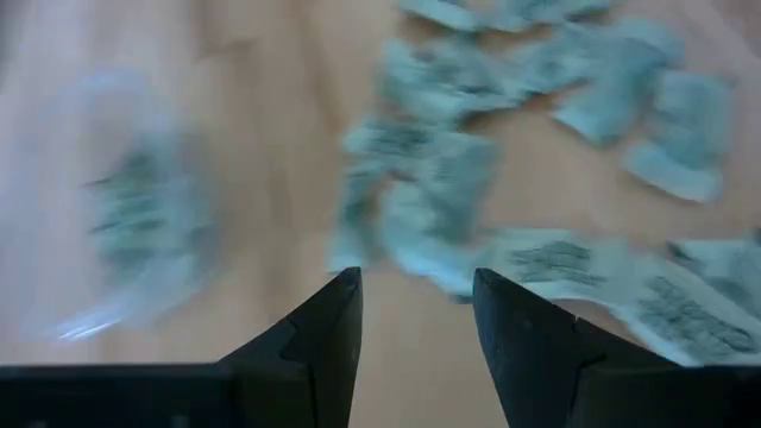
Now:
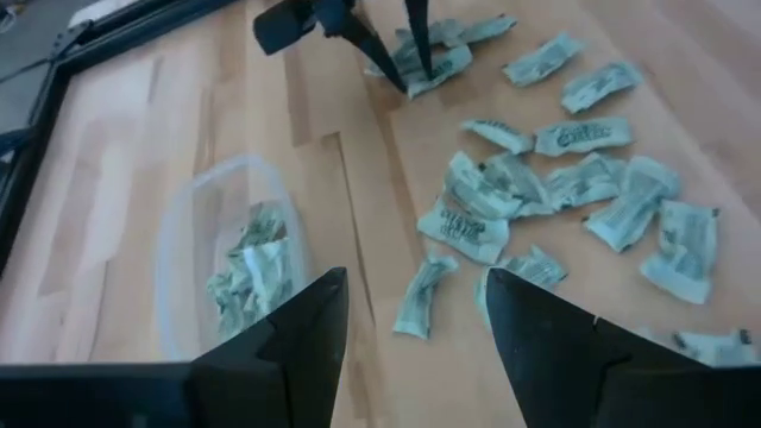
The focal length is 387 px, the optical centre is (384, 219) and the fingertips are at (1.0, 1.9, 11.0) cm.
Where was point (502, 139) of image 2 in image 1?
[450, 18]
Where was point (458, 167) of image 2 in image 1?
[392, 59]
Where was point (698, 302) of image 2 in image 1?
[701, 199]
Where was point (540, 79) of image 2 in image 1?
out of view
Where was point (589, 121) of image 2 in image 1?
out of view
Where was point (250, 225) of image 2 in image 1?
[126, 158]
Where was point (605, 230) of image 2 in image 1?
[582, 119]
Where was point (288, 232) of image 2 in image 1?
[170, 174]
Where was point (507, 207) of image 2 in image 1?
[453, 102]
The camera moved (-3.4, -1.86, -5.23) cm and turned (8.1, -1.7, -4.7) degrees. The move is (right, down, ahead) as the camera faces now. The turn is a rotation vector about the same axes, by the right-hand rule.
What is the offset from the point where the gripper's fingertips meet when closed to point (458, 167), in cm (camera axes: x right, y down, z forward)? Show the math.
In image 1: (392, 59)
Lens distortion: small
Without the rotation = (392, 59) rotated by (-8.1, 1.7, 4.7) degrees = (413, 121)
Shift in y = 121 − 167 = -46 px
Pixels from centre = 121 − 219 = -98 px
Depth = (focal length × move down − pixels from centre × move ahead) / shift = (387 × (-1.86) − (-98) × (-5.23)) / (-46) = (-719.82 − 512.54) / (-46) = -1232.36 / (-46) = 26.8 cm
Right of the camera = (x − centre x) × depth / focal length = (458 − 384) × 26.8 / 387 = 5.1 cm
Down from the camera = (y − centre y) × depth / focal length = (167 − 219) × 26.8 / 387 = -3.6 cm
Offset = (right, down, depth) − fingertips = (5.1, -3.6, 26.8) − (1.0, 1.9, 11.0) = (4.1, -5.5, 15.8) cm
Would closing now pinch that exact spot? no
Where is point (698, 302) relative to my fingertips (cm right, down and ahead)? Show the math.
In image 1: (701, 199)
Lens distortion: small
Without the rotation = (701, 199) rotated by (-8.1, 1.7, 4.7) degrees = (722, 281)
Shift in x = 722 − 698 = 24 px
Pixels from centre = 722 − 384 = 338 px
Depth = (focal length × move right − pixels from centre × move ahead) / shift = (387 × (-3.4) − 338 × (-5.23)) / 24 = (-1315.8 − (-1767.74)) / 24 = 451.94 / 24 = 18.8 cm
Right of the camera ≈ 15.5 cm
Down from the camera ≈ 4.1 cm
Offset = (right, down, depth) − fingertips = (15.5, 4.1, 18.8) − (1.0, 1.9, 11.0) = (14.5, 2.2, 7.8) cm
Would closing now pinch that exact spot? no
